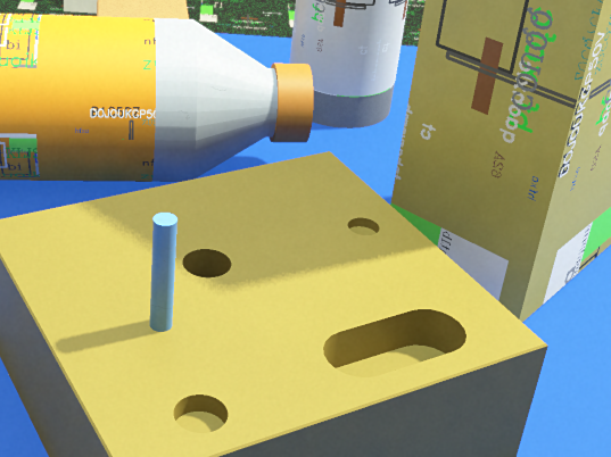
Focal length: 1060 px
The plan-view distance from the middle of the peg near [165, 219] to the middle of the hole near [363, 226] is 7.6 cm.
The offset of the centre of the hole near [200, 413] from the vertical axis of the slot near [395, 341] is 5.7 cm.
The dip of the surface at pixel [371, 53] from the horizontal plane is 90 degrees.
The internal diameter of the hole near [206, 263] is 1.4 cm.
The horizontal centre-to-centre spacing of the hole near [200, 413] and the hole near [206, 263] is 5.9 cm.
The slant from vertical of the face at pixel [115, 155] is 13 degrees.
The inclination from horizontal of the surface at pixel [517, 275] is 90 degrees.
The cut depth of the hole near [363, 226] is 0.3 cm.
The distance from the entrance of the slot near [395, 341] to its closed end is 1.2 cm.
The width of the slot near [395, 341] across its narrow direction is 1.8 cm.
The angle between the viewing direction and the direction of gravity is 57 degrees.
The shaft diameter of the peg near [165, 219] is 0.6 cm.
